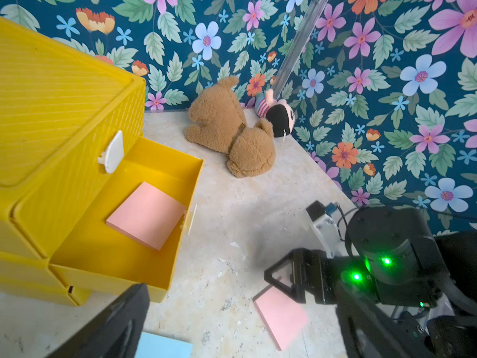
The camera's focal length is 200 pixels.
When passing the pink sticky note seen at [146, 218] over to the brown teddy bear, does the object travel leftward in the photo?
No.
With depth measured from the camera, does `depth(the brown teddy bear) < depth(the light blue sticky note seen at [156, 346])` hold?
No.
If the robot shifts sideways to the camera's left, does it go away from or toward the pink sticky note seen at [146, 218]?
Toward.
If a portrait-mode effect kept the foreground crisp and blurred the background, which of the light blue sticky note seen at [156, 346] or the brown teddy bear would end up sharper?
The light blue sticky note.
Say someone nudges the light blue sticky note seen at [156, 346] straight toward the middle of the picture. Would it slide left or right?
Right.
